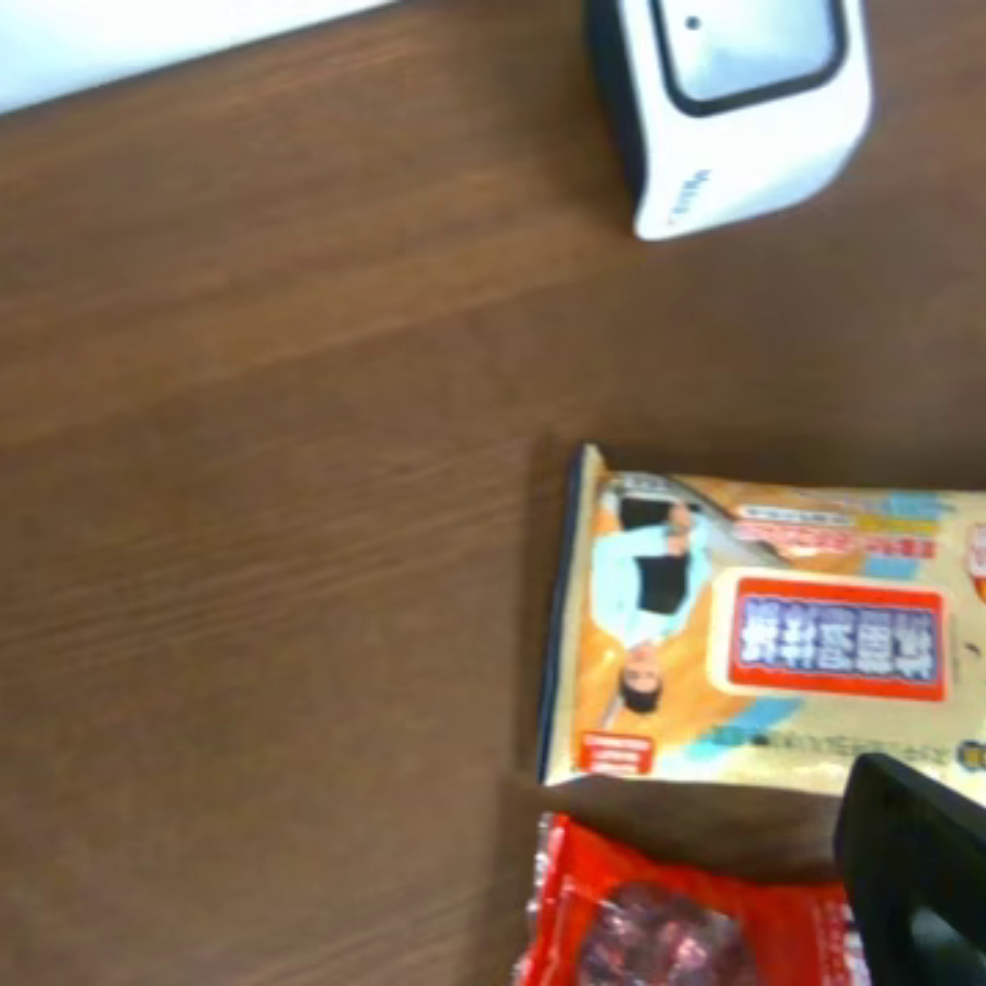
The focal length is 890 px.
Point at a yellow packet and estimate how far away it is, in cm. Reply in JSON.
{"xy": [803, 628], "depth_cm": 34.7}
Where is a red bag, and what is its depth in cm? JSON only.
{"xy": [645, 921], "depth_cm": 33.6}
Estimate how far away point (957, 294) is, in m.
0.390
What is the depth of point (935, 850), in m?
0.079
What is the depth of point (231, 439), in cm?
38.8
